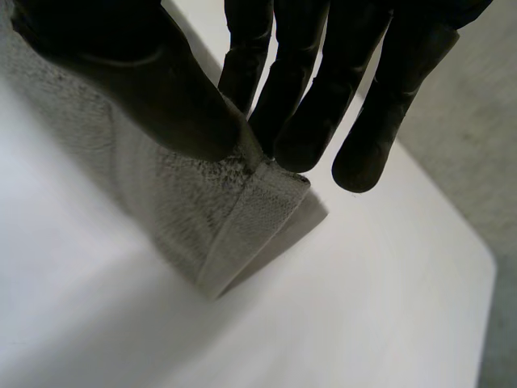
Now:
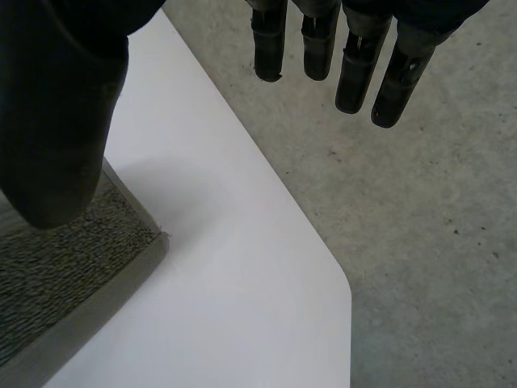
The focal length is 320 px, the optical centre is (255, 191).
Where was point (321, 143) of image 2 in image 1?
[455, 128]
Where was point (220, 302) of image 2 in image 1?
[366, 239]
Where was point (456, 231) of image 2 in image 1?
out of view
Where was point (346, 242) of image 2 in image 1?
[489, 219]
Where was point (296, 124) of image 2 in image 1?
[430, 115]
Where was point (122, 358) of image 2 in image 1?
[312, 250]
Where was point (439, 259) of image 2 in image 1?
out of view
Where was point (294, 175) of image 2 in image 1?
[430, 159]
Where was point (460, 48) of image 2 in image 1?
out of view
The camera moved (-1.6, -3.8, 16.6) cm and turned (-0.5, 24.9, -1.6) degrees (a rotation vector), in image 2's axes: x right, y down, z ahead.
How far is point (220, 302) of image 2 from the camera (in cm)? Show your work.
Same point in image 1: (366, 239)
Lens distortion: small
Without the rotation = (366, 239) rotated by (0.5, -24.9, 1.6) degrees = (221, 235)
Shift in y = 235 - 302 = -67 px
Pixels from centre = 235 - 191 = 44 px
Depth = (focal length · move down - pixels from centre · move ahead) / shift = (320 · (-3.8) - 44 · 16.6) / (-67) = (-1216 - 730.4) / (-67) = -1946.4 / (-67) = 29.1 cm
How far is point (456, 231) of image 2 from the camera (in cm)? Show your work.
Same point in image 1: out of view, so can't triangulate
Depth ≈ 54.5 cm
